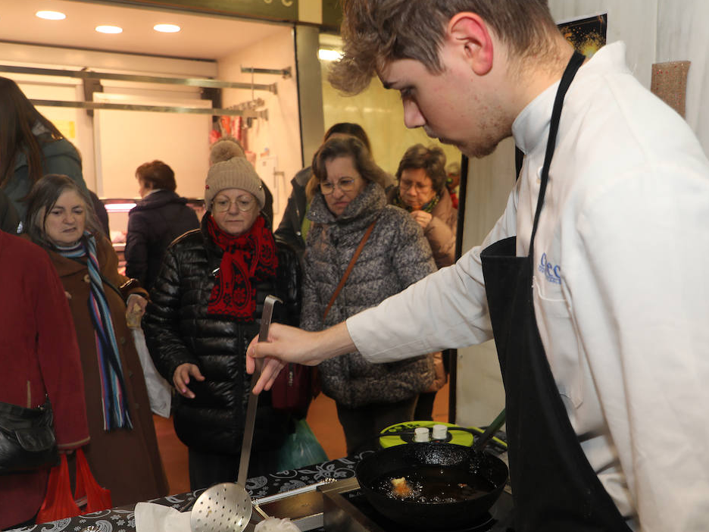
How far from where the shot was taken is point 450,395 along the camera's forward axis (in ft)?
7.88

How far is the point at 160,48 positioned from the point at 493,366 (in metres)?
2.92

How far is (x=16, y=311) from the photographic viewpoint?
2038mm

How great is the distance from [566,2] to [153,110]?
2.58 metres

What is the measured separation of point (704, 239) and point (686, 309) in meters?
0.07

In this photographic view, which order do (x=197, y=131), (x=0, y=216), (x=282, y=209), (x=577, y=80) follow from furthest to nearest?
(x=282, y=209), (x=197, y=131), (x=0, y=216), (x=577, y=80)

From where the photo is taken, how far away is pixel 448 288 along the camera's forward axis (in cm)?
138

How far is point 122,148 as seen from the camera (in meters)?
3.58

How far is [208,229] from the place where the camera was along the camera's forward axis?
259cm

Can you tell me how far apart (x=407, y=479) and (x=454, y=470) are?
104mm

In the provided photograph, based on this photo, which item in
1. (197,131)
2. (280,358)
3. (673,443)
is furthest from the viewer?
(197,131)

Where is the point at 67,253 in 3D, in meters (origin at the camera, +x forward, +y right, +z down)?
(2.47, -1.03, -0.04)

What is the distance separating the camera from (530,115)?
91 cm

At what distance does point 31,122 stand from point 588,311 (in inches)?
97.9

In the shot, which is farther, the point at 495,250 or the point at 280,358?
the point at 280,358

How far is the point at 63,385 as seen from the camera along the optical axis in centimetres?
214

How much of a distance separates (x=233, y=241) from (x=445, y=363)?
1.90 metres

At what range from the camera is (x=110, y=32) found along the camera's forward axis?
12.5ft

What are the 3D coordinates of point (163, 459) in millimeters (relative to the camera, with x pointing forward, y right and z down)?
(3897, -1106, 1132)

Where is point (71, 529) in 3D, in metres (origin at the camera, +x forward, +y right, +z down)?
(1.40, -0.59, 0.55)

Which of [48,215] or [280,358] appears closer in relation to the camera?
[280,358]

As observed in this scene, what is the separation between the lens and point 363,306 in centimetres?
259

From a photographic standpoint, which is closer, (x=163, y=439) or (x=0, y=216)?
(x=0, y=216)
